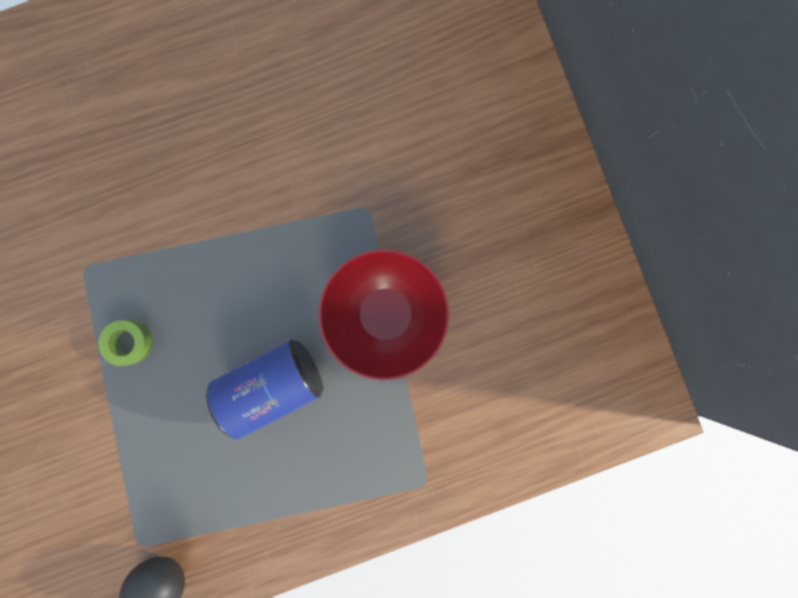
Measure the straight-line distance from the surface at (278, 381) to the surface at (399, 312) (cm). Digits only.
16.5
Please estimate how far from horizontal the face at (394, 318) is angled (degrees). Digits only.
0
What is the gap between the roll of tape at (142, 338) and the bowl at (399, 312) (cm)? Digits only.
22.0
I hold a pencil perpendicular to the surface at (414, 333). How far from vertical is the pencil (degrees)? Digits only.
35
